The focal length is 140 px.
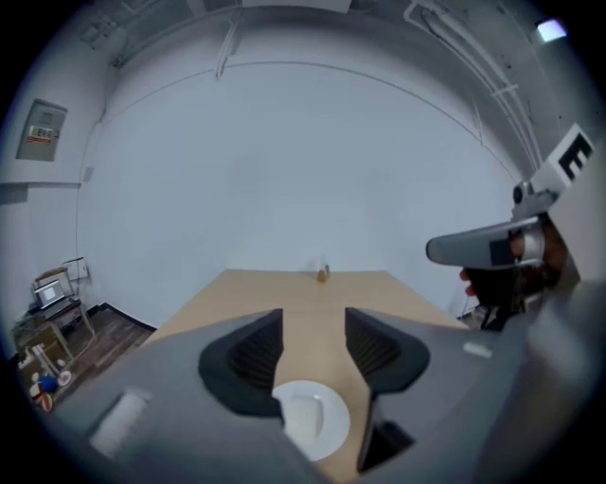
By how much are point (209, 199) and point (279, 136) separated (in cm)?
49.7

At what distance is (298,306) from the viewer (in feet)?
1.59

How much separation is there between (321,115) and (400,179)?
581 millimetres

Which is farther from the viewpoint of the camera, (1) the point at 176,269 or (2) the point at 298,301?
(1) the point at 176,269

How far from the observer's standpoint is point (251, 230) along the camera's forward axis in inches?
28.26

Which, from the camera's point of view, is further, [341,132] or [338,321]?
[341,132]

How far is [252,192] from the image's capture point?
2.234 feet

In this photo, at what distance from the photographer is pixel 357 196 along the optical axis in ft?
2.40

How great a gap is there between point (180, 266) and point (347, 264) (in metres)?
1.02

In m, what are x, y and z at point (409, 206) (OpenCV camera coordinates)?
(0.647, -0.213, 0.767)

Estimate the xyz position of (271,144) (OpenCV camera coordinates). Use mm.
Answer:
(-178, -495, 639)

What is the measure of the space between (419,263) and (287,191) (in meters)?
1.00

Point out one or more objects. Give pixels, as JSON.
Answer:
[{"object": "plate", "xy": [309, 416]}]

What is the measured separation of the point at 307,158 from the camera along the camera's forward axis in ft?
2.20

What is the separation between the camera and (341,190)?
2.360ft

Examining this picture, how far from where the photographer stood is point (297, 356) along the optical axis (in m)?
0.29

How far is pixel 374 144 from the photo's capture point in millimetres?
678

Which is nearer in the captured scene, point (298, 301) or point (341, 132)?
point (298, 301)
